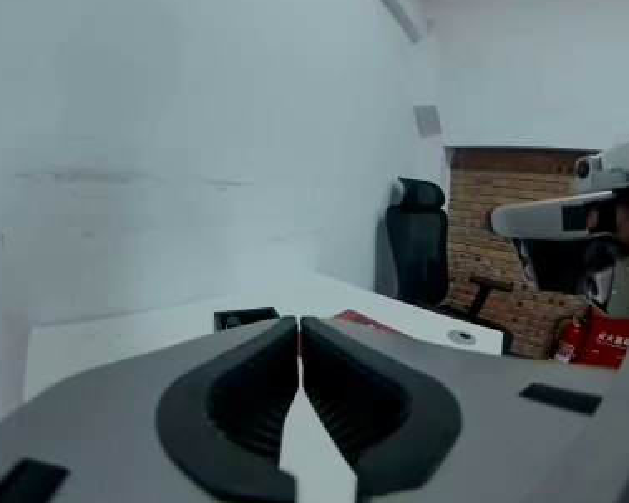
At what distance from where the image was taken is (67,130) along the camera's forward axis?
0.897 ft

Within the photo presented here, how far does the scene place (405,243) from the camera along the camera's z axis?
3.873 feet

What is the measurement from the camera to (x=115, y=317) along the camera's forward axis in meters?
0.42

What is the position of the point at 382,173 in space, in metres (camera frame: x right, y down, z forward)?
(0.329, -0.362, 1.135)

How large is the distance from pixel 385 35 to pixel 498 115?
83.2cm

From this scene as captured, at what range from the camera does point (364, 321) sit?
507 millimetres

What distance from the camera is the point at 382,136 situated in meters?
1.07

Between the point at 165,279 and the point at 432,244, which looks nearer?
the point at 165,279

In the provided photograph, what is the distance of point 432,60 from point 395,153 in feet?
2.47

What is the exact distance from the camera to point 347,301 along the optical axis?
0.68 m

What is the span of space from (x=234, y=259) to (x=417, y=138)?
1.39m

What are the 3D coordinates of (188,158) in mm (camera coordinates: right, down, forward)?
(-265, -188, 459)

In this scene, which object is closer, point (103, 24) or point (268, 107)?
point (103, 24)

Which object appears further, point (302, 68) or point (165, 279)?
point (302, 68)

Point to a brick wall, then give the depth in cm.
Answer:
(482, 251), 155.8 cm

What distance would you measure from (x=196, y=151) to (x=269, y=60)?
13.07 inches

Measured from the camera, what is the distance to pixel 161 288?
0.49m

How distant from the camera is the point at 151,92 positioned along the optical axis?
359mm
